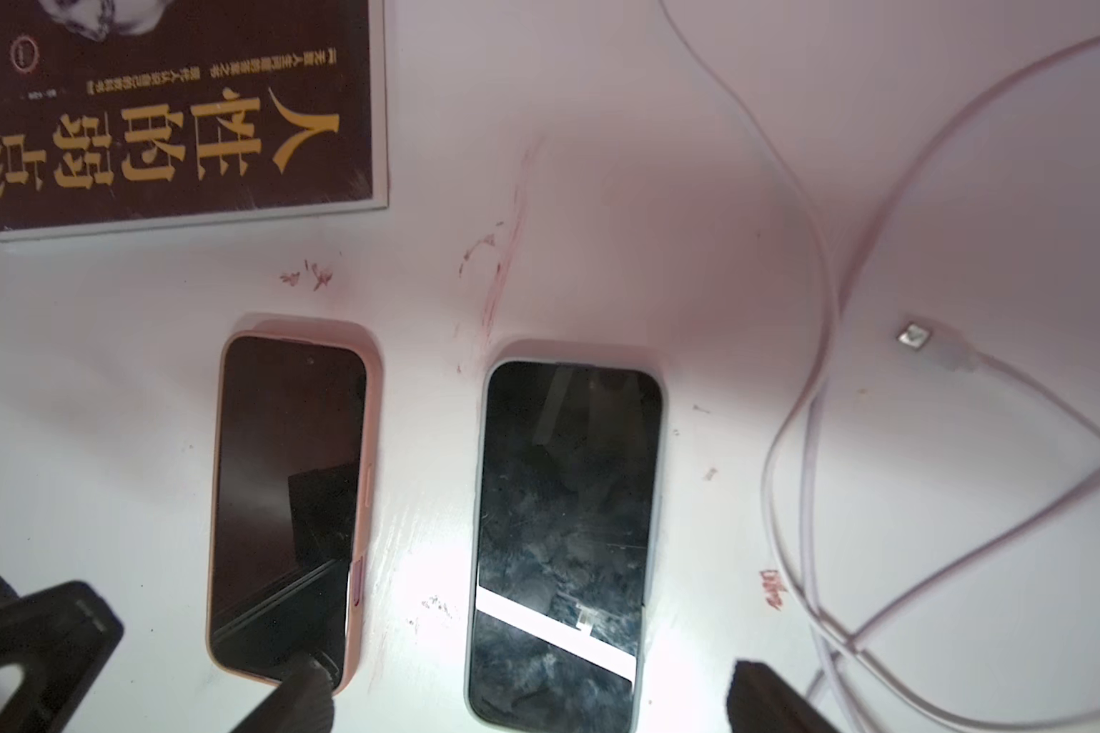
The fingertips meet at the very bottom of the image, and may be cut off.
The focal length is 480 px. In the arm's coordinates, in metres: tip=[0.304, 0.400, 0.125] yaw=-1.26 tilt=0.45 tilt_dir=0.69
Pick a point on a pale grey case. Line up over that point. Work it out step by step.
Pale grey case: at (565, 550)
Going straight down, the gripper lands at: (571, 540)
Offset right in the picture: about -0.003 m
Offset up in the picture: about -0.004 m
Picture right, in the arm's axes = (cos(yaw), sin(yaw)) = (cos(-1.26), sin(-1.26)) = (0.306, -0.952)
Picture up, in the arm's axes = (-sin(yaw), cos(yaw)) = (0.952, 0.306)
Move = offset right * picture right + offset up * picture up = -0.003 * (0.306, -0.952) + (-0.004) * (0.952, 0.306) = (-0.005, 0.002) m
Goal = tip + move = (0.304, 0.400) + (-0.005, 0.002) = (0.299, 0.402) m
Length of the move = sqrt((-0.005)^2 + 0.002^2) = 0.005 m
Lined up before moving (within 0.02 m)? 0.005 < 0.02, so yes
